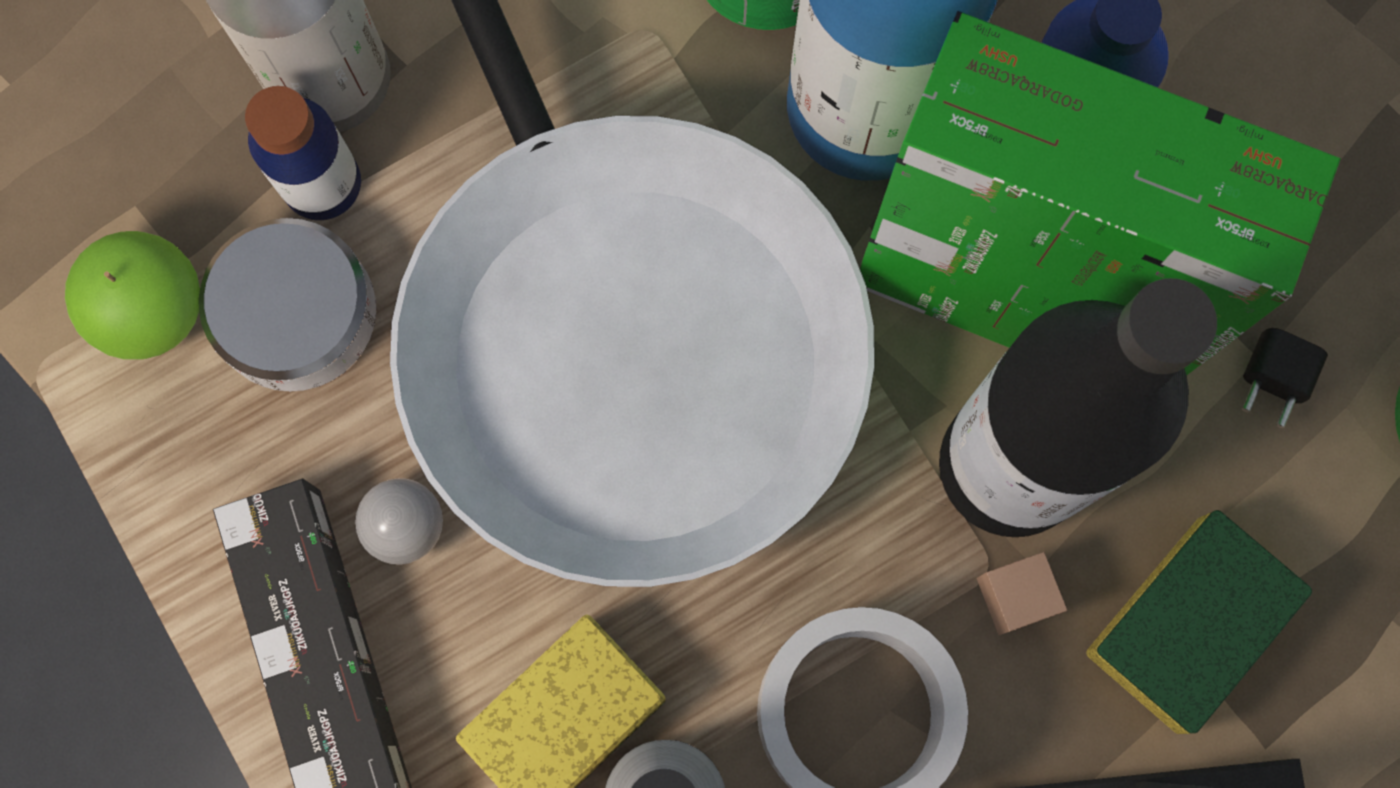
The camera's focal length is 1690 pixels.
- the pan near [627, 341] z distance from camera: 0.881 meters.
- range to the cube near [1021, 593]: 0.828 meters.
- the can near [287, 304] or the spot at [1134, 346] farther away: The can near [287, 304].
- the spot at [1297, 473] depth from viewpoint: 0.872 meters.
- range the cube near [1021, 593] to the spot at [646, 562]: 0.184 meters.
